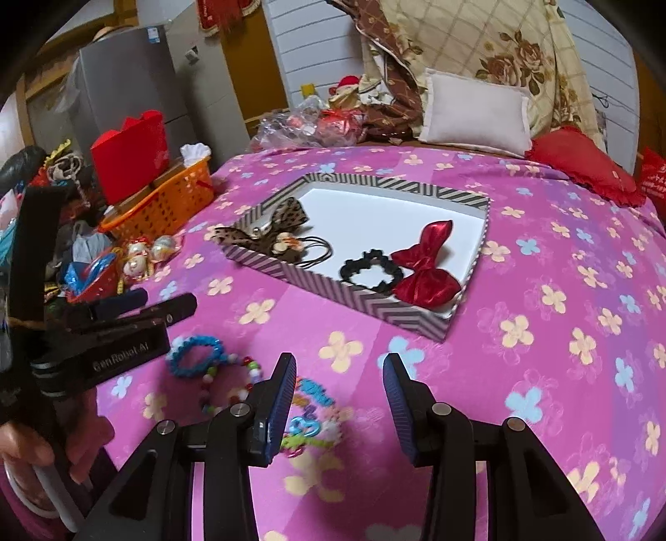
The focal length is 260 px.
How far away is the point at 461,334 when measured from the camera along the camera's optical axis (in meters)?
0.21

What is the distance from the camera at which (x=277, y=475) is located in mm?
155

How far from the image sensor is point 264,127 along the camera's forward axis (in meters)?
0.76

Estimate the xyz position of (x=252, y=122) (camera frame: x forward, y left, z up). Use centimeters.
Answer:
(118.6, 48.1, 101.0)

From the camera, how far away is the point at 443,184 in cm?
40.0

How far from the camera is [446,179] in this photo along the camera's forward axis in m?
0.40

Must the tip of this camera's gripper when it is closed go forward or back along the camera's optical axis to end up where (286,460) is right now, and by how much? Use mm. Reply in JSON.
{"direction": "forward", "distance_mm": 34}

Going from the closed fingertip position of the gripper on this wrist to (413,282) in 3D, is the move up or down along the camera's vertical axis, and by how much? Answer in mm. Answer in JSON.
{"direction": "up", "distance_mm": 49}

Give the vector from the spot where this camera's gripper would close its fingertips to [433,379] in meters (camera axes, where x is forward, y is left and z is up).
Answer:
(0.058, -0.077, -0.030)

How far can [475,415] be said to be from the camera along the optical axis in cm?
15.7

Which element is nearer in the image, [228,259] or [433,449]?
[433,449]

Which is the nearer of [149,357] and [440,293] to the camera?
[149,357]

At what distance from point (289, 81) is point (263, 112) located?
0.812 feet

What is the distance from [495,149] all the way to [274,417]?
93.1 cm

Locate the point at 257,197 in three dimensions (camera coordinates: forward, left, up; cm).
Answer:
(52.3, 17.3, 21.9)

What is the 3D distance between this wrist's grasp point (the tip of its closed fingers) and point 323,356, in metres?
0.10

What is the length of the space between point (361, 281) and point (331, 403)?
135 millimetres

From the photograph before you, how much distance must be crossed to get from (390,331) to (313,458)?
0.13 meters

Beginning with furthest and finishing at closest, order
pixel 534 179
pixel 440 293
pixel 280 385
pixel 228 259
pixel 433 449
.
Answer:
pixel 534 179
pixel 228 259
pixel 440 293
pixel 280 385
pixel 433 449

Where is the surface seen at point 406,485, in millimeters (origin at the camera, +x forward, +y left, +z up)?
(135, -49, -129)

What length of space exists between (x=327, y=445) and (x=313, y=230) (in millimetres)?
287

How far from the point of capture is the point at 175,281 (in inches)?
14.19

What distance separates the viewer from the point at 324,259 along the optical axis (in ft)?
1.02

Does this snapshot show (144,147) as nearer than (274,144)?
Yes

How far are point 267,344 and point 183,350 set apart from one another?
10.8 cm

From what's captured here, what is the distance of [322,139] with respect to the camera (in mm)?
805

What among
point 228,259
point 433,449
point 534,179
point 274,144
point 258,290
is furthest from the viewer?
point 274,144
